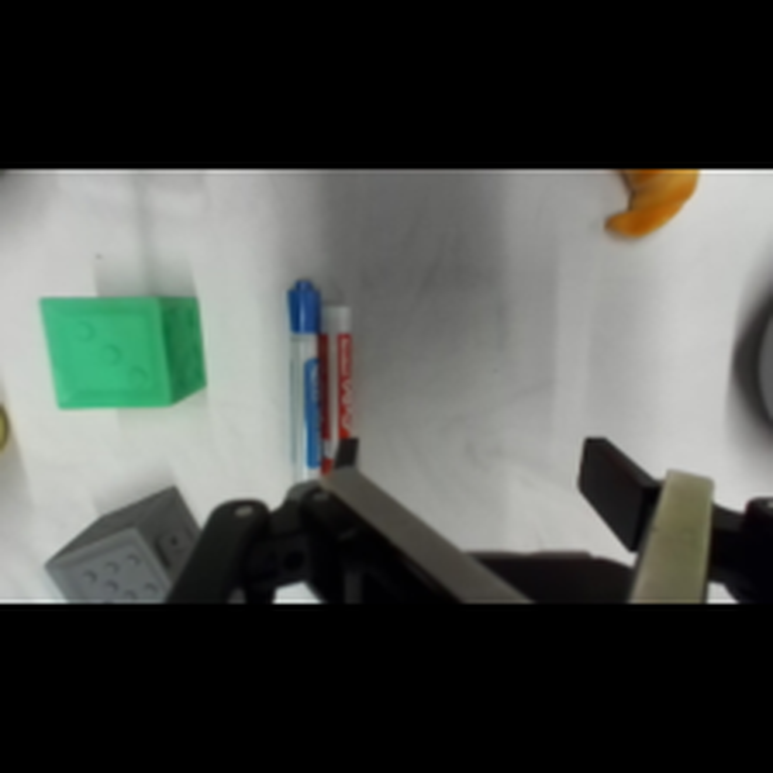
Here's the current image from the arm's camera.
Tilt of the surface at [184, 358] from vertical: 2°
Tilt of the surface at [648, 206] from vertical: 74°
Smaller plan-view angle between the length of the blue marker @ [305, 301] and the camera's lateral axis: 88°
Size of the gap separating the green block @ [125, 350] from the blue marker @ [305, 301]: 5.0 centimeters
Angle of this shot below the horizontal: 79°
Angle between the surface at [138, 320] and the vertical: 87°
